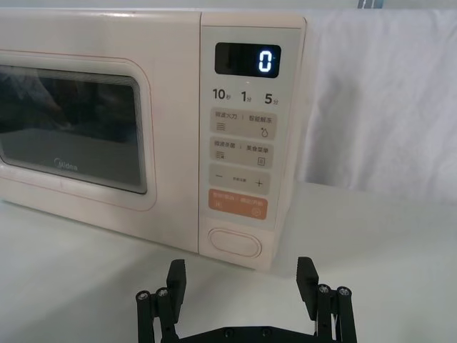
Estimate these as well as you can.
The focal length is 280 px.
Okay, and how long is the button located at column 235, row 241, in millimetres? 57 millimetres
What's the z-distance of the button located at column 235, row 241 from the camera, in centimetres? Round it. 29 centimetres
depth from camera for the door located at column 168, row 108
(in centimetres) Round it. 26 centimetres
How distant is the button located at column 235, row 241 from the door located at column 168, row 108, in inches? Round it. 6 inches
